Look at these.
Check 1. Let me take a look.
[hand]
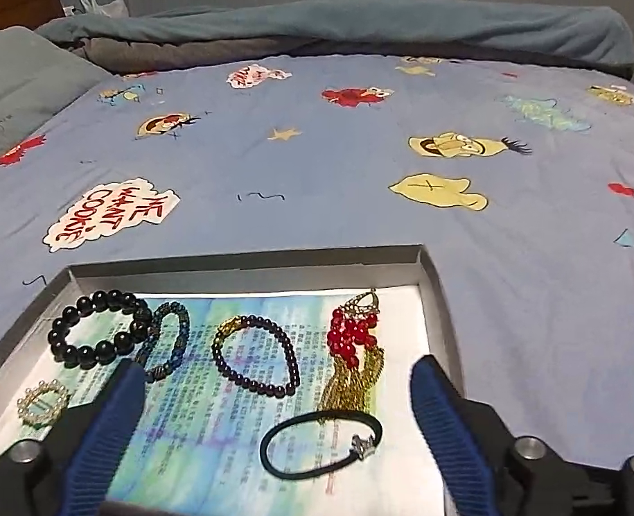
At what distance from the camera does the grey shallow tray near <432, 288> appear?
Depth: 10.3in.
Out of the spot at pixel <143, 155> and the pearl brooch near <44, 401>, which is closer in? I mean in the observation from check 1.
The pearl brooch near <44, 401>, by the look of it.
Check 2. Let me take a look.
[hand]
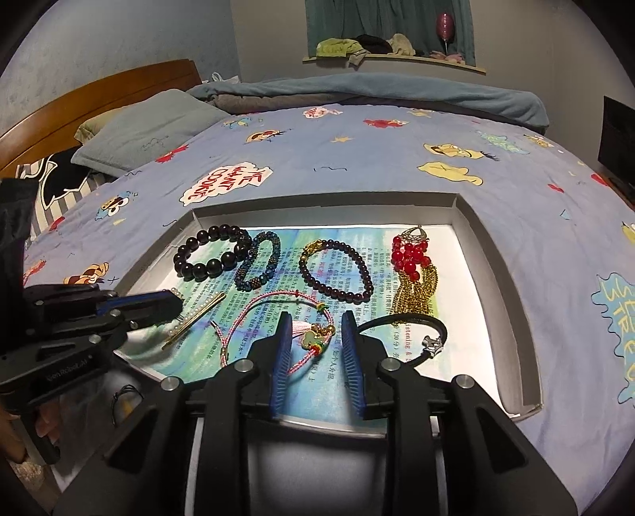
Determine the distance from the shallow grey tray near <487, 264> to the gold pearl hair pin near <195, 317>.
8.6in or so.
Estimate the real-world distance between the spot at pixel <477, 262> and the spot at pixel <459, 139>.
Around 18.7in.
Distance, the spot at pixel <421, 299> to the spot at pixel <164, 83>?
My estimate is 68.8in.
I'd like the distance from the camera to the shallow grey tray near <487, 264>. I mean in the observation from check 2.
Looks like 5.4in.
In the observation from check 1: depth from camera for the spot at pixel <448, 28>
It's 38.1in away.
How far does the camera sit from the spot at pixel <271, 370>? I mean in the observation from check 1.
The camera is 10.0in from the spot at pixel <271, 370>.
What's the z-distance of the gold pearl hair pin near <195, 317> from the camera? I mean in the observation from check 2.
6.8in from the camera.
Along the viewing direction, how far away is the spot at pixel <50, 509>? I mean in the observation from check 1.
The spot at pixel <50, 509> sits about 2.1in away.
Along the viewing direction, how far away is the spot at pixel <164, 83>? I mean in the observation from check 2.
39.8in, roughly.
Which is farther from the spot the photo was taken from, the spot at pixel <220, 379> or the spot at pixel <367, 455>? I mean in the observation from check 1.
The farther one is the spot at pixel <220, 379>.
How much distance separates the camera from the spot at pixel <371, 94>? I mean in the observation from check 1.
Roughly 28.7in from the viewpoint.
